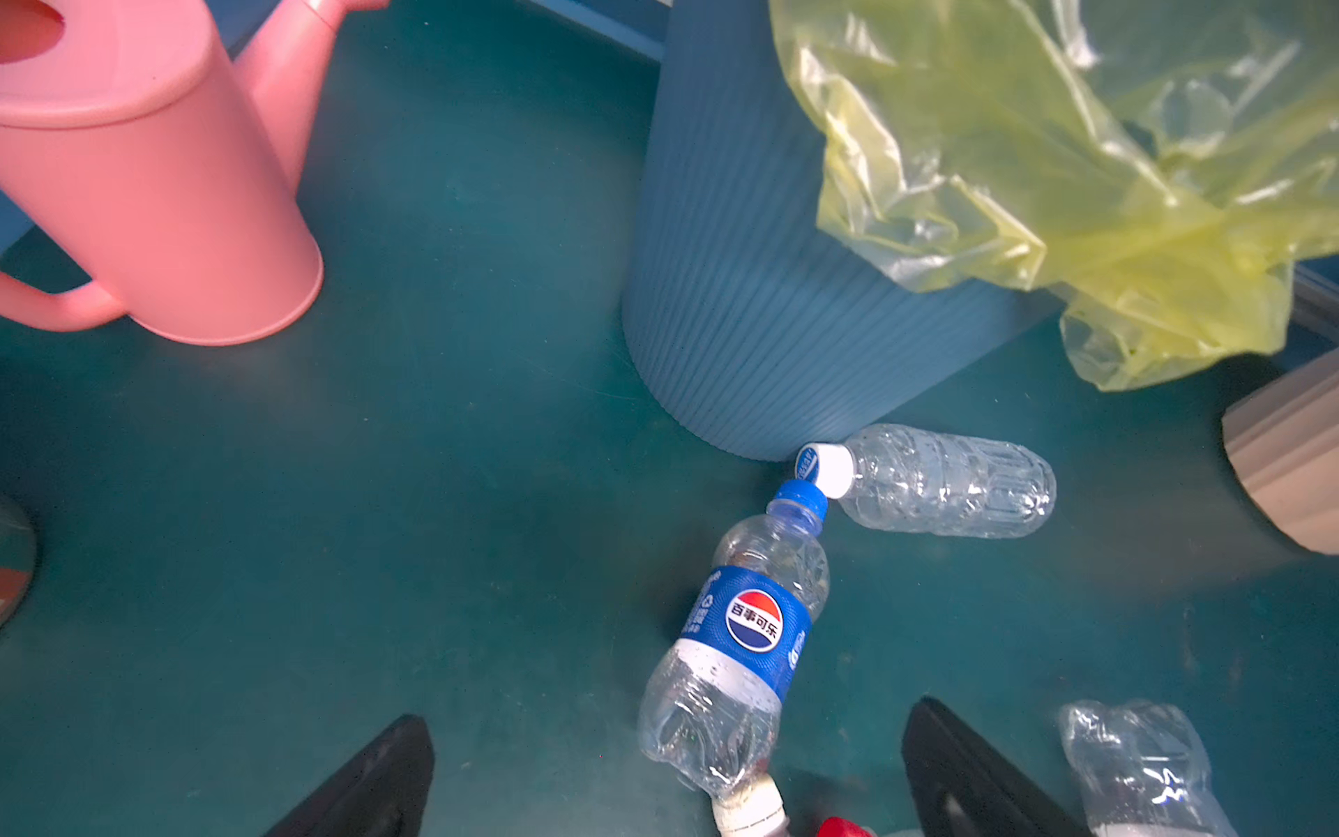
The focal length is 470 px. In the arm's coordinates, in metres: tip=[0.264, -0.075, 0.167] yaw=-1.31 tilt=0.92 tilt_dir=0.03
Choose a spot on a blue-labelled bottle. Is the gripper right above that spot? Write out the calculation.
Blue-labelled bottle: pixel (718, 684)
Going straight down, the gripper lands at: (563, 700)
Offset right in the image ≈ 0.059 m
Offset up in the image ≈ 0.006 m
Image right, in the arm's axes = (cos(yaw), sin(yaw)) = (cos(-1.31), sin(-1.31)) = (0.258, -0.966)
Image up, in the arm's axes = (-sin(yaw), cos(yaw)) = (0.966, 0.258)
Move = offset right × image right + offset up × image up = 0.059 × (0.258, -0.966) + 0.006 × (0.966, 0.258) = (0.021, -0.055) m
New position = tip + move = (0.264, -0.075) + (0.021, -0.055) = (0.285, -0.130) m
Distance to move = √(0.021² + (-0.055)²) = 0.059 m
Lined up (within 0.02 m)? 0.059 ≥ 0.02, so no
